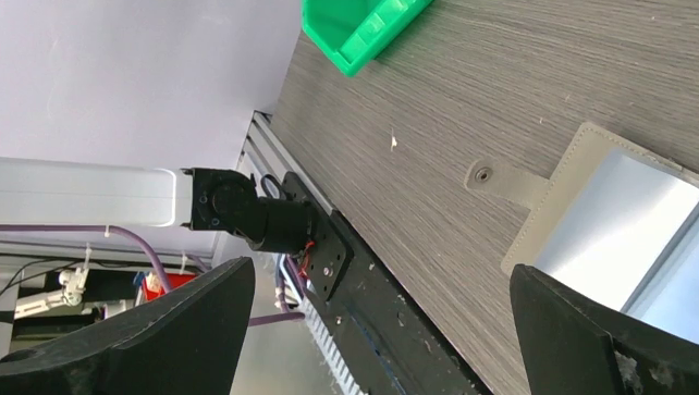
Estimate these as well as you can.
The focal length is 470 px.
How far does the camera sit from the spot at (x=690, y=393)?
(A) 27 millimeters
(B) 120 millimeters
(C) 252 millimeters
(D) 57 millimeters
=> D
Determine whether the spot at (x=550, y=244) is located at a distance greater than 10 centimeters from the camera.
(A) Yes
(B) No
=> A
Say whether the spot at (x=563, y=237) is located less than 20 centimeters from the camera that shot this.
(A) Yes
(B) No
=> B
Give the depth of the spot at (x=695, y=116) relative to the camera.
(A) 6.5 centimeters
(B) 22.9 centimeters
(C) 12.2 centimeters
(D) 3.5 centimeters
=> B
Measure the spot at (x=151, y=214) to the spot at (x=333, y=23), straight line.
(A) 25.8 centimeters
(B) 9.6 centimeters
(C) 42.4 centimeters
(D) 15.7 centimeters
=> A
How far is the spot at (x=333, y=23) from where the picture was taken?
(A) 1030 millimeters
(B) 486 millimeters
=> B
